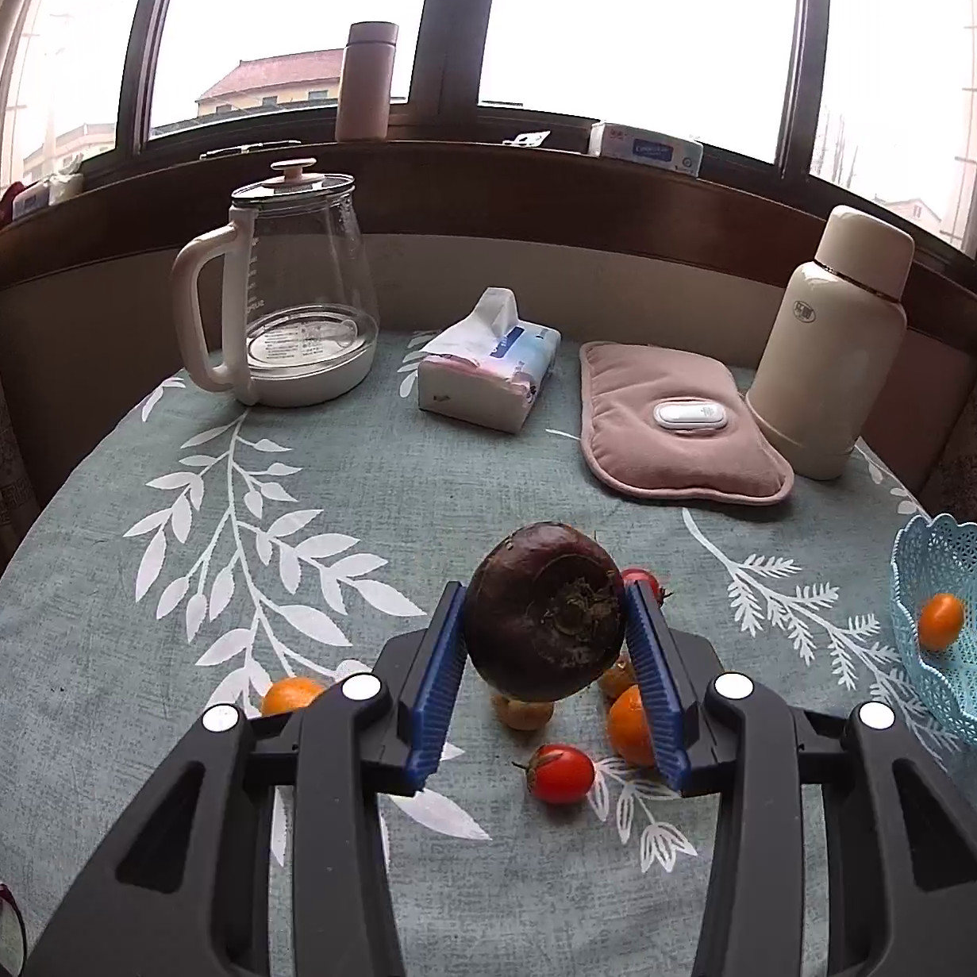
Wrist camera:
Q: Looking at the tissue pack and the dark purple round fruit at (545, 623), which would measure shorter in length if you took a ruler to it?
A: dark purple round fruit
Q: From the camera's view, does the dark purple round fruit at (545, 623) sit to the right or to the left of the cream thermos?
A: left
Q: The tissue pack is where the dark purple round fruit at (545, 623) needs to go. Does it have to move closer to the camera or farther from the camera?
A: farther
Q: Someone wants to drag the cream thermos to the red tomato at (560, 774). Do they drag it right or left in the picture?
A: left
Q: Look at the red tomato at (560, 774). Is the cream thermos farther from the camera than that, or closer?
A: farther
